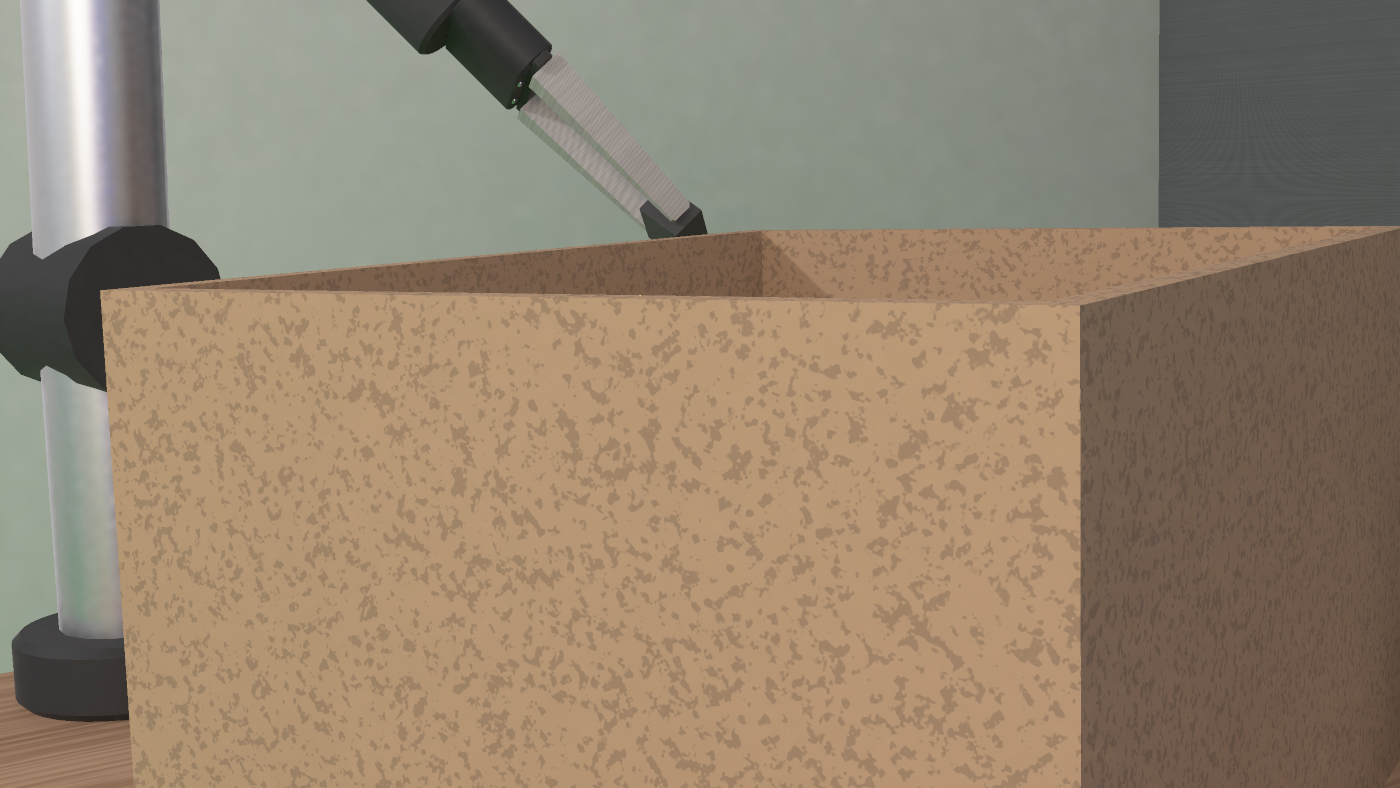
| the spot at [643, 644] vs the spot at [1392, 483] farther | the spot at [1392, 483] |
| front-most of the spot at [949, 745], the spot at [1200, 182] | the spot at [949, 745] |
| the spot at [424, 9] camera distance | 43 in |
